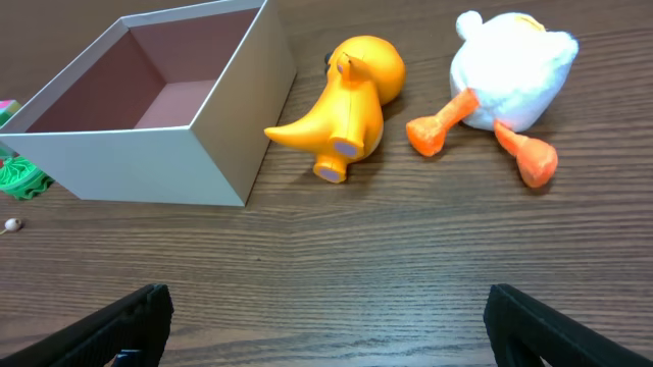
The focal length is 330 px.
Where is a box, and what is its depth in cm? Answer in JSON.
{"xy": [137, 98], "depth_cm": 39.2}
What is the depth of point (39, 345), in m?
0.061
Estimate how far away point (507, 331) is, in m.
0.084
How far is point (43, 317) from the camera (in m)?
0.247
